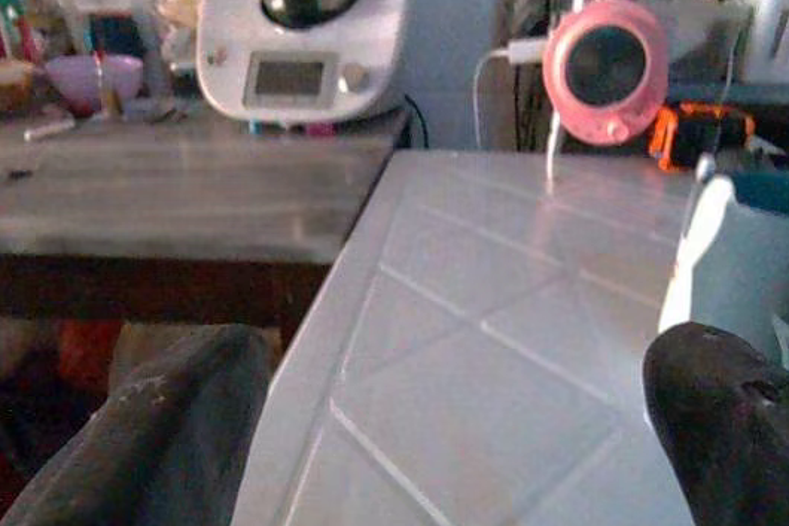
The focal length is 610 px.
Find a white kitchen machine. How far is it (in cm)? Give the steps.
Position in the image: (299, 42)
Edge pixels: (197, 46), (401, 46)
Size in the image = 401 − 197 = 204 px
Physical size ≈ 27.2 cm
Distance = focal length × physical size / size in the image = 610 × 27.2 / 204 = 81.3 cm
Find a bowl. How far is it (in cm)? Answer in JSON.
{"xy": [75, 78], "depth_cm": 86.3}
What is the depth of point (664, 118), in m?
0.625
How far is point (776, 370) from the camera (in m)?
0.076
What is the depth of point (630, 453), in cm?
23.3
